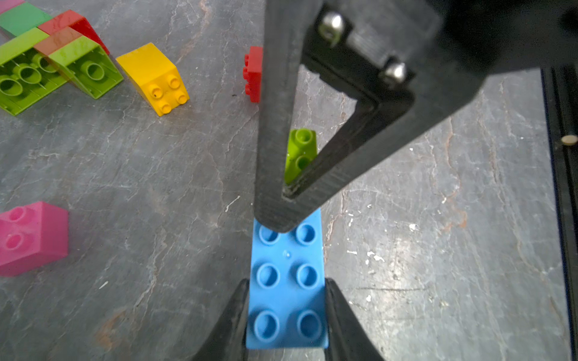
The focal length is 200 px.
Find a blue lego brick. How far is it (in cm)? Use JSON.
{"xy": [286, 259], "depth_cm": 8.7}
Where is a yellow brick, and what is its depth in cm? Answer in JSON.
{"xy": [153, 77], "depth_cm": 15.9}
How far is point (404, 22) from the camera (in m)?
0.048
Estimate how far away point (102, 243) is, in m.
0.139
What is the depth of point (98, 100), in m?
0.186
